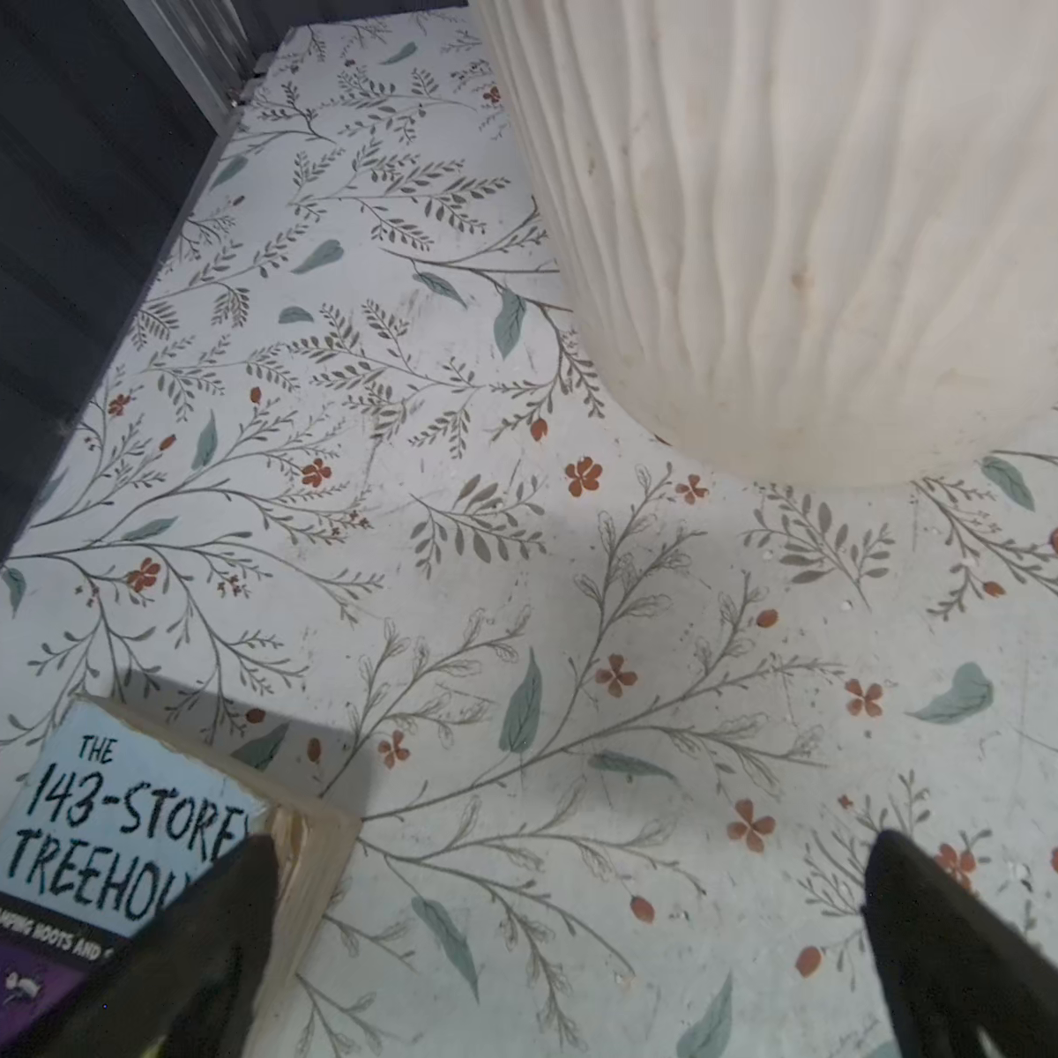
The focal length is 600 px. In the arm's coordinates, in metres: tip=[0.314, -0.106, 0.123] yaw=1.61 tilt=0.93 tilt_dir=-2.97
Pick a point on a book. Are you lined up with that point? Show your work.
Book: pixel (135, 806)
Where the gripper would land, going straight down: (627, 847)
Gap right in the picture ≈ -0.169 m
Gap up in the picture ≈ 0.013 m
Picture right, in the arm's axes = (cos(yaw), sin(yaw)) = (cos(1.61), sin(1.61)) = (-0.039, 0.999)
Picture up, in the arm's axes = (-sin(yaw), cos(yaw)) = (-0.999, -0.039)
Move = gap right * picture right + gap up * picture up = -0.169 * (-0.039, 0.999) + 0.013 * (-0.999, -0.039) = (-0.006, -0.169) m
Target = tip + move = (0.314, -0.106) + (-0.006, -0.169) = (0.308, -0.275) m
Length of the move = sqrt((-0.006)^2 + (-0.169)^2) = 0.169 m
Lined up (within 0.02 m)? 0.169 >= 0.02, so no
